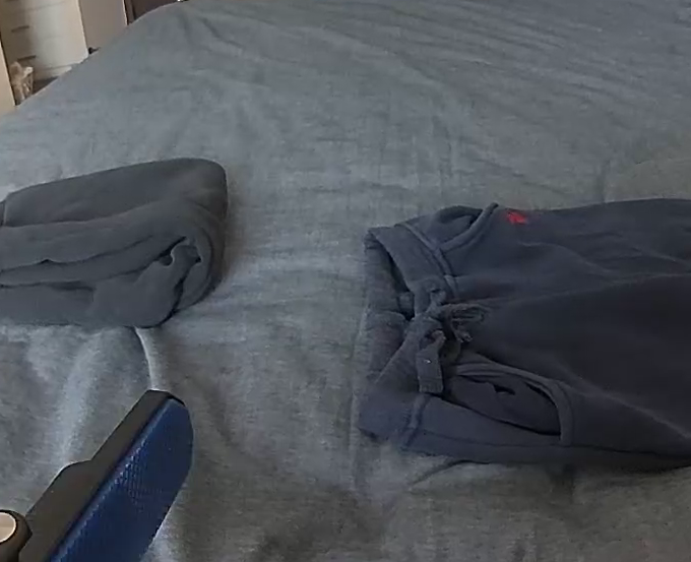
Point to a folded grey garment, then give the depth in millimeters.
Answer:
[91,251], 454 millimeters

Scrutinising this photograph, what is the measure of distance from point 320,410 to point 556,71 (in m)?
0.705

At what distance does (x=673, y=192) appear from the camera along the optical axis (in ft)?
1.769

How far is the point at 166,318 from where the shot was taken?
18.62 inches

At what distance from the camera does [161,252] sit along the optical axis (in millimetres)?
466

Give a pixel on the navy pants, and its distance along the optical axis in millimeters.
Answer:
(639, 322), 346 millimeters

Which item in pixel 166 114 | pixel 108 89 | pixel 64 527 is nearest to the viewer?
pixel 64 527

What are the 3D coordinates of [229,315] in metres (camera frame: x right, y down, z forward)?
(-0.089, 0.027, 0.469)

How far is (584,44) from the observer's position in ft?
3.147

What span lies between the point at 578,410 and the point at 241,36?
1127mm

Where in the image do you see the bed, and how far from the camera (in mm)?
(558, 99), 766 mm

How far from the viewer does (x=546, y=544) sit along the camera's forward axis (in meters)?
0.269

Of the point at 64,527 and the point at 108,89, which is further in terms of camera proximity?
the point at 108,89

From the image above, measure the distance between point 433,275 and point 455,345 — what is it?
0.311 feet

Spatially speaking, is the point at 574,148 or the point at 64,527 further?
the point at 574,148

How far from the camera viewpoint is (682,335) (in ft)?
1.097

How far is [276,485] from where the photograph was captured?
327 mm

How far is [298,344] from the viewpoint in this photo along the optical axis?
0.433 metres

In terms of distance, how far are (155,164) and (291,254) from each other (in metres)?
0.163

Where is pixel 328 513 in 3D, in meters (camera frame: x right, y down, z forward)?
(-0.012, 0.121, 0.309)
